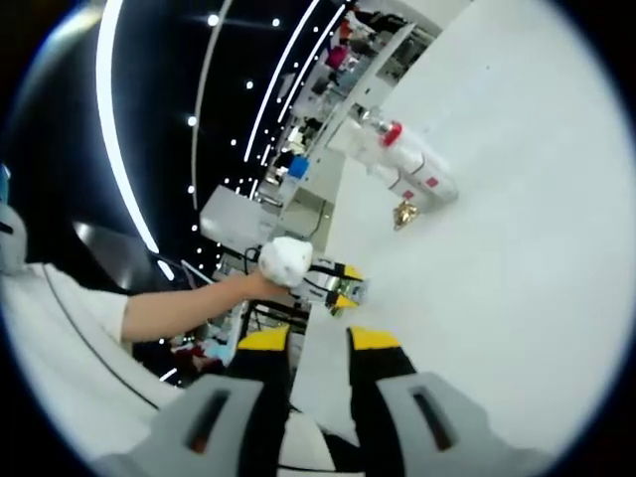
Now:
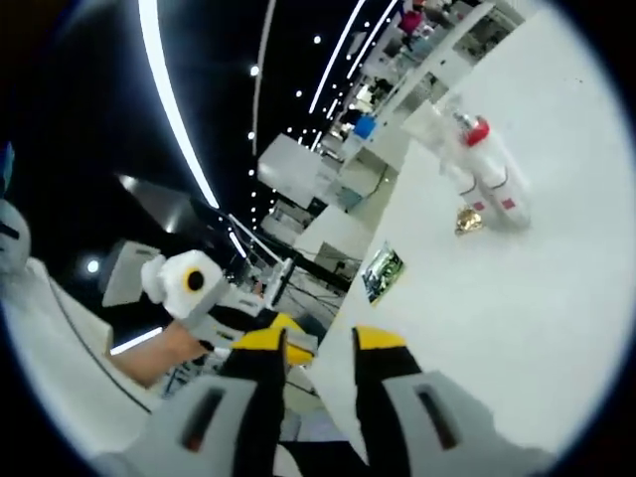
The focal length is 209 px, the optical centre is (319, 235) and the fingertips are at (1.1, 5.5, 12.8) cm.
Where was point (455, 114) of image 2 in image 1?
[372, 123]
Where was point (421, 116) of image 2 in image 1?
[344, 132]
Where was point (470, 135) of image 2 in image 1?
[387, 136]
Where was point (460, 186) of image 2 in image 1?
[387, 181]
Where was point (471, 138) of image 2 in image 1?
[388, 139]
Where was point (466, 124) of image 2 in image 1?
[382, 129]
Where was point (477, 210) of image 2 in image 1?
[408, 199]
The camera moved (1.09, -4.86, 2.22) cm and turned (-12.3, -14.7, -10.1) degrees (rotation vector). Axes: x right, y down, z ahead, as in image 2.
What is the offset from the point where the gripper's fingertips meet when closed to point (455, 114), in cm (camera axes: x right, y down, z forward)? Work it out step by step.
Match in image 1: (372, 123)
Lens distortion: too large to triangulate
Depth ≈ 15.8 cm
Right of the camera ≈ 14.5 cm
Down from the camera ≈ -12.9 cm
From the fingertips = (right, down, depth) - fingertips = (14.5, -12.9, 15.8) - (1.1, 5.5, 12.8) = (13.4, -18.4, 3.0) cm
Between the fingers? no
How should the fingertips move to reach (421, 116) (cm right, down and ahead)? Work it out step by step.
Match in image 1: (344, 132)
Lens distortion: too large to triangulate
Depth ≈ 19.0 cm
Right of the camera ≈ 11.8 cm
Down from the camera ≈ -13.7 cm
From the fingertips = (right, down, depth) - fingertips = (11.8, -13.7, 19.0) - (1.1, 5.5, 12.8) = (10.7, -19.2, 6.2) cm
Between the fingers? no
